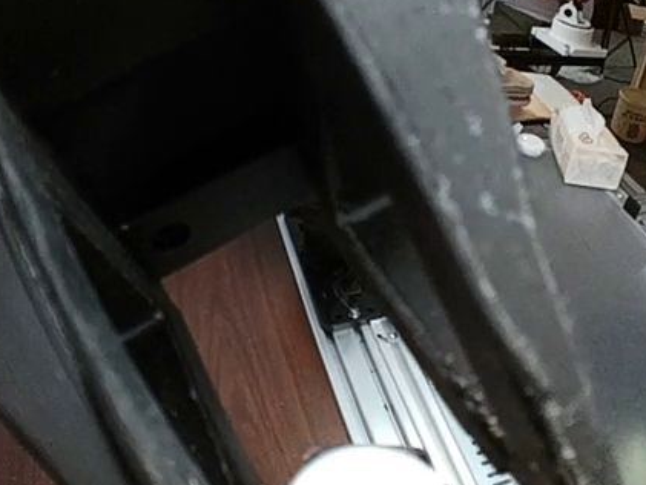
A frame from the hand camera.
> Do you think pixel (258, 458) or pixel (600, 303) is closer to the camera?
Measured from the camera, the closer of pixel (258, 458) and pixel (600, 303) is pixel (258, 458).
> What's the depth of pixel (318, 284) in this frame?
The estimated depth of pixel (318, 284) from the camera is 22.3 inches.
> Which lies at a shorter distance from the camera: pixel (263, 310) or pixel (295, 461)?
Between pixel (263, 310) and pixel (295, 461), the lens is nearest to pixel (295, 461).
> Please report the distance between the lens and pixel (381, 321).
In this image, the depth of pixel (381, 321) is roughly 21.0 inches.
> distance pixel (381, 321) and pixel (402, 395)
As the crow flies, pixel (381, 321) to pixel (402, 395) is 3.6 inches.
> depth of pixel (402, 395)
From where the picture was taken, pixel (402, 395) is about 18.4 inches away.
> Measure pixel (600, 303) to pixel (318, 284), straight line.
Taking depth into account, pixel (600, 303) and pixel (318, 284) are 13.2 inches apart.
